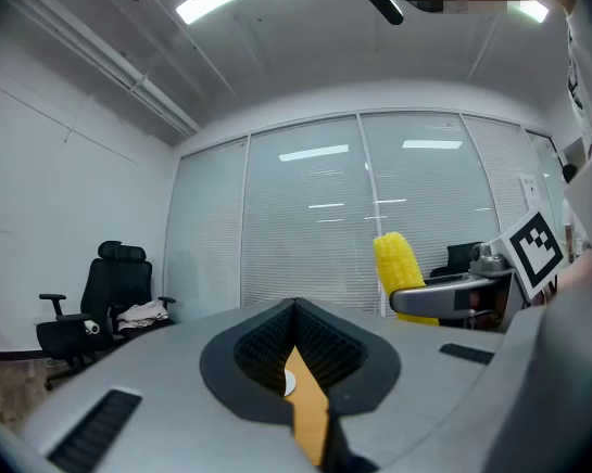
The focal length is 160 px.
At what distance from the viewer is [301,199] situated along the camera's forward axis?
49.04 inches

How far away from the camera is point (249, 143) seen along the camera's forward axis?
1.441 meters

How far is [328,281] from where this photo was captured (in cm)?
112.5

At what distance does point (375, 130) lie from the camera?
1.135 meters

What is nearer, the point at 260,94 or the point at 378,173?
the point at 378,173

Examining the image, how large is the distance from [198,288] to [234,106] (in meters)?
2.127

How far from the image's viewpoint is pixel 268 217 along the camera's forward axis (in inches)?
51.20

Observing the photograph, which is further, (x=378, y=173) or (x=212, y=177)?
(x=212, y=177)

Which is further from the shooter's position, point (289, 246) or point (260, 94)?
point (260, 94)

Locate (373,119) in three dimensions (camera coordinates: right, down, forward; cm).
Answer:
(68.7, -100.8, 114.8)

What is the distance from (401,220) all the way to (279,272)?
0.957m

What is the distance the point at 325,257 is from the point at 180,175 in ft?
6.352

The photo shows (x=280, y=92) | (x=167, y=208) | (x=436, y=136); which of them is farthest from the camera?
(x=167, y=208)

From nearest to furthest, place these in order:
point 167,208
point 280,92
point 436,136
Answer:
point 436,136 → point 280,92 → point 167,208

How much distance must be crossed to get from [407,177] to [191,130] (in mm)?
2528

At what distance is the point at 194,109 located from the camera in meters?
1.820

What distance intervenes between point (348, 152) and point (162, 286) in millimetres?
2384

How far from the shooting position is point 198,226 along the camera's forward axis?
4.920 ft

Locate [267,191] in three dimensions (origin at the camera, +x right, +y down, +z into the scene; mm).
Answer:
(-239, -379, 1331)

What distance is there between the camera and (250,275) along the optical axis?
1289 millimetres

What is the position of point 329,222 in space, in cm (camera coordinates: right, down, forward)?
(24.4, -9.7, 116.9)

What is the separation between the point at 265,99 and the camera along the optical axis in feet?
4.827

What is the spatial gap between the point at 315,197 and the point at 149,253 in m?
1.947
